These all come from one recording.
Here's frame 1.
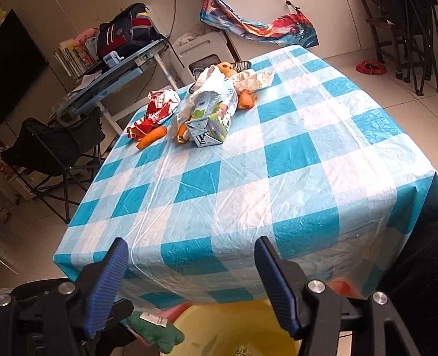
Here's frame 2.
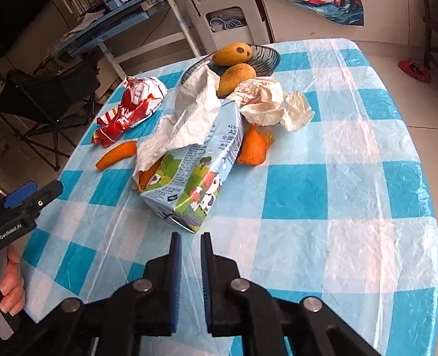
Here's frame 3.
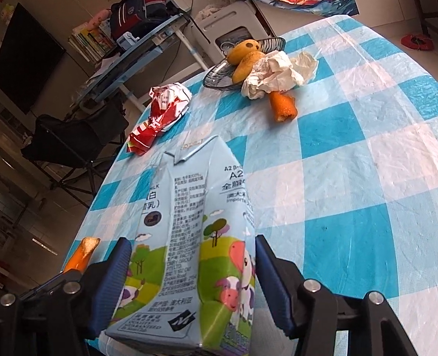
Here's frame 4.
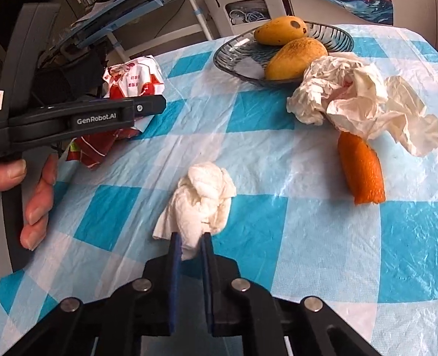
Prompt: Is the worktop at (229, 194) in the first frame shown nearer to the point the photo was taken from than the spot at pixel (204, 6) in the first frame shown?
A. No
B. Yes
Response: B

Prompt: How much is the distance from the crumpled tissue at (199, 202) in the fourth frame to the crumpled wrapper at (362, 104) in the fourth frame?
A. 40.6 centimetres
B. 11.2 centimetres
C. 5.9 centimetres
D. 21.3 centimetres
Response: B

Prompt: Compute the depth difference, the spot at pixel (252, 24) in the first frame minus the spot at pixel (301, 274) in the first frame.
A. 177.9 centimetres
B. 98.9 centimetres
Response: B

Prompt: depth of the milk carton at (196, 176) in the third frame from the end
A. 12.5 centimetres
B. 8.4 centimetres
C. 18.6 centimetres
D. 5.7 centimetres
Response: C

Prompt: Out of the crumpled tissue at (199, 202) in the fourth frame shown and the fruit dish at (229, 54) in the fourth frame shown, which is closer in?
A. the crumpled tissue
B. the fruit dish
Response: A

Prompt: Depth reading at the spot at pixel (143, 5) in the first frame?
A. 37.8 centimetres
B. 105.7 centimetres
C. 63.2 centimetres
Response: B

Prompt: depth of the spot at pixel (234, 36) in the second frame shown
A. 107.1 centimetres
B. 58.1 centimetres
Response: A

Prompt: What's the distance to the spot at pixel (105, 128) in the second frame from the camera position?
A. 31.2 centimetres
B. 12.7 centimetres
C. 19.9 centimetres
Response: A

